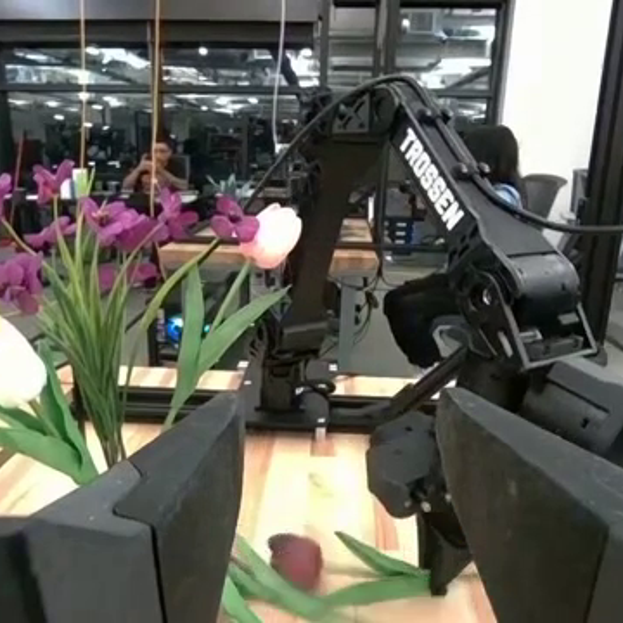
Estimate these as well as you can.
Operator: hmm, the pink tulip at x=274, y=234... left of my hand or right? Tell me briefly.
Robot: Left, as far as I can tell.
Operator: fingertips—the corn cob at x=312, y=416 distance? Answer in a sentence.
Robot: There isn't a corn cob in this view.
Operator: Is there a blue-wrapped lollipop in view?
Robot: No
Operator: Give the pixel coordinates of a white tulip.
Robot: x=4, y=360
